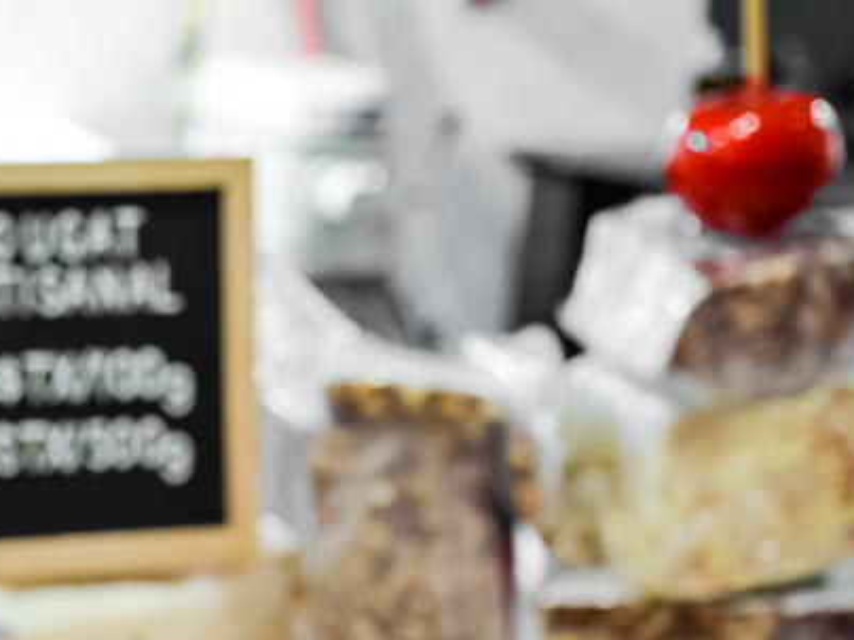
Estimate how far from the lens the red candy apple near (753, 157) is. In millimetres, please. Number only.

1171

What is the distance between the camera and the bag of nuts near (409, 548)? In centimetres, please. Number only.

122.0

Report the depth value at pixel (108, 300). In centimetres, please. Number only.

124.3

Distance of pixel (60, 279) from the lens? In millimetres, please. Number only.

1234

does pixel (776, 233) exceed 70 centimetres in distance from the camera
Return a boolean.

true

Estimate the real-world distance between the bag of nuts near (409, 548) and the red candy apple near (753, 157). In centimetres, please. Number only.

24.9

